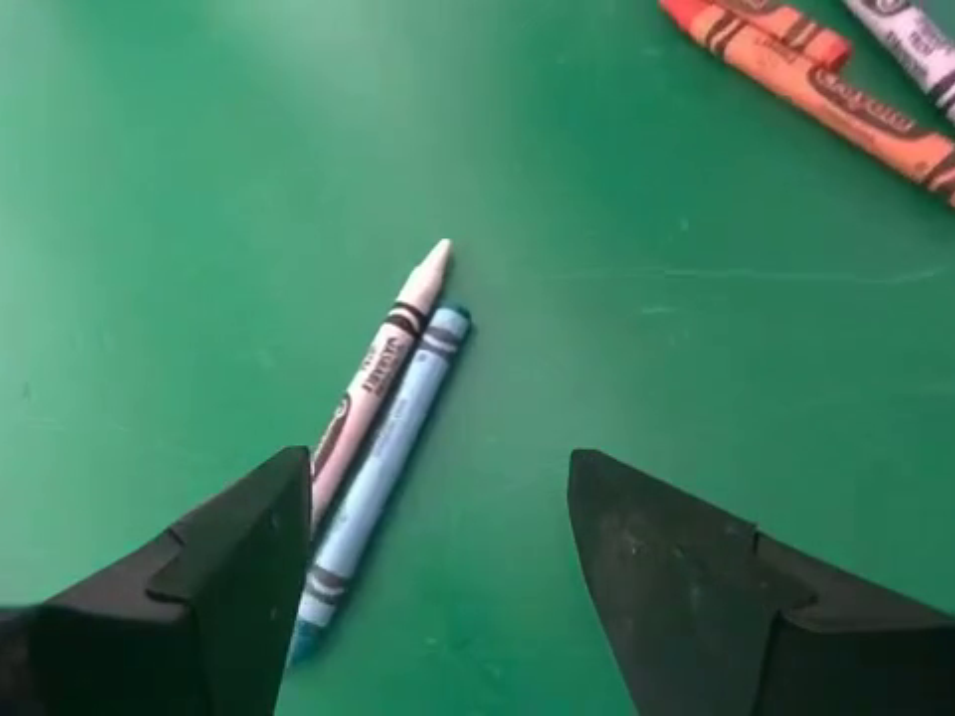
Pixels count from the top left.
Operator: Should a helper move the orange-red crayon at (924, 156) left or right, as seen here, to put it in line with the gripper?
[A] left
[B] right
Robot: [A]
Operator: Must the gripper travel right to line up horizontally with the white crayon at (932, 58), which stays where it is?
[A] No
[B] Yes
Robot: [B]
